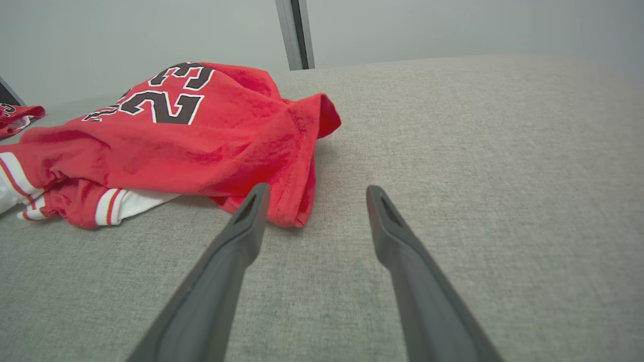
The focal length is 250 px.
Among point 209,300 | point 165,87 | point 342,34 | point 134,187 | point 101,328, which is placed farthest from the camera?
point 342,34

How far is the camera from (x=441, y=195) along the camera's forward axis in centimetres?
16.1

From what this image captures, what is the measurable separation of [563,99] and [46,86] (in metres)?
1.31

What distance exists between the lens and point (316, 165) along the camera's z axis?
0.20 meters

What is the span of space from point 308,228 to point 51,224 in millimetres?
211

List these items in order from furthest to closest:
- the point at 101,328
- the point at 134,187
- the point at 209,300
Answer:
the point at 134,187, the point at 101,328, the point at 209,300

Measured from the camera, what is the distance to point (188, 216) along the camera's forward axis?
0.574 feet

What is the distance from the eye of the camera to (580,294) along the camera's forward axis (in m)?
0.11

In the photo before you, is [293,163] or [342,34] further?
[342,34]

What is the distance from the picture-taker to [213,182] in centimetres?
16.0

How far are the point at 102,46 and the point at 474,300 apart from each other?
3.287 ft

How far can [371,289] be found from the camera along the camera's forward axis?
5.03 inches

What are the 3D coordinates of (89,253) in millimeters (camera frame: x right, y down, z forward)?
(-162, 52, 166)

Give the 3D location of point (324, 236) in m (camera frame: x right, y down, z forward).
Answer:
(0.002, 0.035, 0.151)

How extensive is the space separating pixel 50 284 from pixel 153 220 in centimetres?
7.2

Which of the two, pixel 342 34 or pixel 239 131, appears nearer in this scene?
pixel 239 131

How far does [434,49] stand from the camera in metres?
0.61

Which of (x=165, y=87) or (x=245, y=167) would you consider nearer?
(x=245, y=167)

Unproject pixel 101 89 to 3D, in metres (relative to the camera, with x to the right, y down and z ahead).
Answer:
(-0.709, -0.286, 0.771)

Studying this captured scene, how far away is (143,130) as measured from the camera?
0.19m

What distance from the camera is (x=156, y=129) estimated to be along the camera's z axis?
192 mm

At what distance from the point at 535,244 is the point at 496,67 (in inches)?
10.49

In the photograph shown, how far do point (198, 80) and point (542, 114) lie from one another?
0.32 meters
